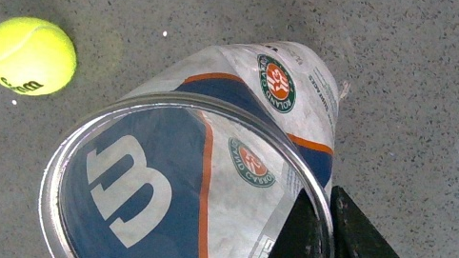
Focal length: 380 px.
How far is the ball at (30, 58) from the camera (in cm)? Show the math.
Physical span ≈ 6.7 cm
Endpoints: (30, 17), (30, 95)
Span in the image = 95 − 17 = 78 px
Distance from the camera = focal length × physical span ÷ span in the image = 380 × 6.7 ÷ 78 = 32.6 cm
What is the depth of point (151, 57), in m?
0.335
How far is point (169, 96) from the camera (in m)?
0.084
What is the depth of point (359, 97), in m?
0.299
